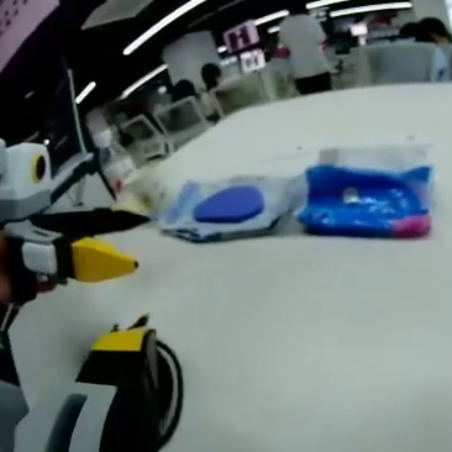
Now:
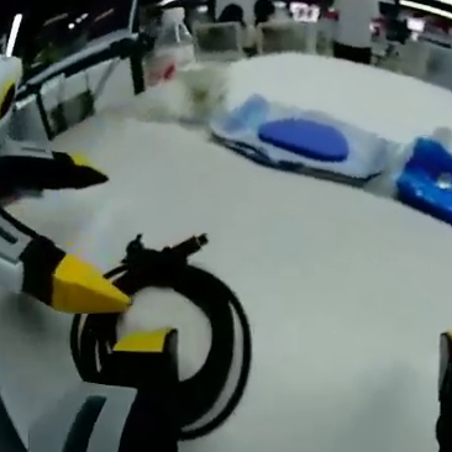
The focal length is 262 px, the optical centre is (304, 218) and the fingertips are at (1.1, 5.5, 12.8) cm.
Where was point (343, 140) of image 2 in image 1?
[259, 194]
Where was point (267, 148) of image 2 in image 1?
[199, 227]
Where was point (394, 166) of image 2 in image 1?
[297, 202]
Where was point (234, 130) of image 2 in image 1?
[174, 220]
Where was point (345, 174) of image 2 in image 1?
[254, 228]
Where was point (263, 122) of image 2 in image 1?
[196, 205]
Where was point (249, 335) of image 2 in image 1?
[183, 392]
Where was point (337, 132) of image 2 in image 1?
[254, 189]
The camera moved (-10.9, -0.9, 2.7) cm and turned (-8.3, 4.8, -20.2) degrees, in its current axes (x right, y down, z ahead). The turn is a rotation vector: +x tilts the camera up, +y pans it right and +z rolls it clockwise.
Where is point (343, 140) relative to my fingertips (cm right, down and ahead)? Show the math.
Same point in image 1: (259, 194)
Lens distortion: small
Corrected for the turn = (259, 194) rotated by (8.3, -4.8, 20.2) degrees = (253, 136)
Disparity in x = 253 - 343 = -90 px
Pixels from centre = 253 - 304 = -51 px
Depth = (focal length · move right - pixels from centre · move ahead) / disparity = (262 · (-10.9) - (-51) · 2.7) / (-90) = (-2855.8 - (-137.7)) / (-90) = -2718.1 / (-90) = 30.2 cm
Right of the camera ≈ 4.7 cm
Down from the camera ≈ -9.5 cm
Offset = (right, down, depth) - fingertips = (4.7, -9.5, 30.2) - (1.1, 5.5, 12.8) = (3.6, -15.0, 17.4) cm
Would closing now pinch that exact spot? no
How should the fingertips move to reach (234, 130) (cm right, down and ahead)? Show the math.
Same point in image 1: (174, 220)
Lens distortion: too large to triangulate
Estimated depth ≈ 29.9 cm
Right of the camera ≈ -8.6 cm
Down from the camera ≈ -10.8 cm
Offset = (right, down, depth) - fingertips = (-8.6, -10.8, 29.9) - (1.1, 5.5, 12.8) = (-9.7, -16.3, 17.1) cm
Would closing now pinch that exact spot? no
